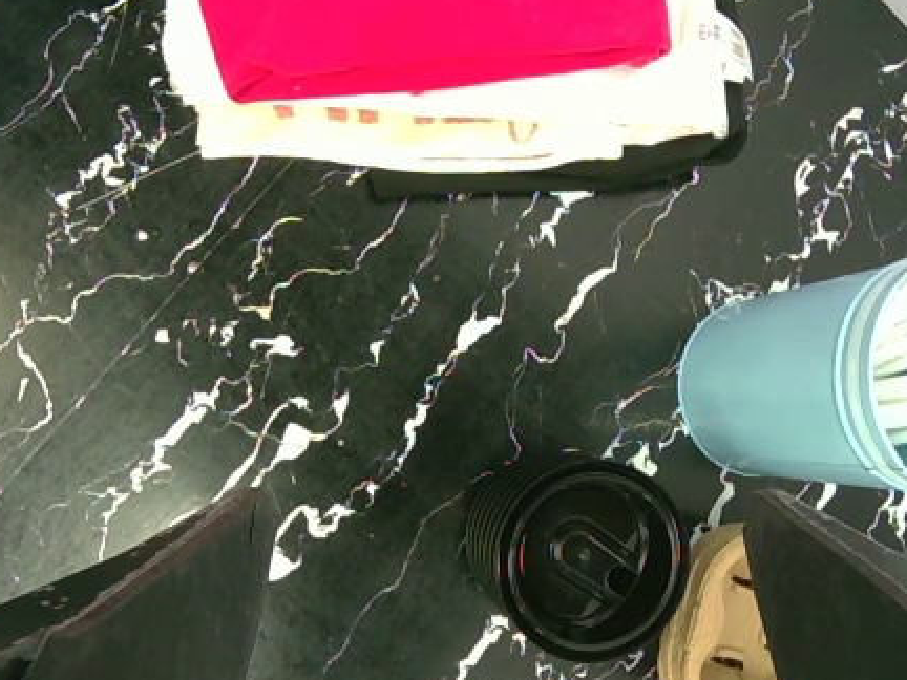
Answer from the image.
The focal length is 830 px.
- On a round trip from its current spot to the teal cup @ column 775, row 366 and back, does the gripper's outbound leg head left in the camera view?
- no
- If a hand at the photo's centre retreats from the teal cup @ column 775, row 366, does it go left or right?
- left
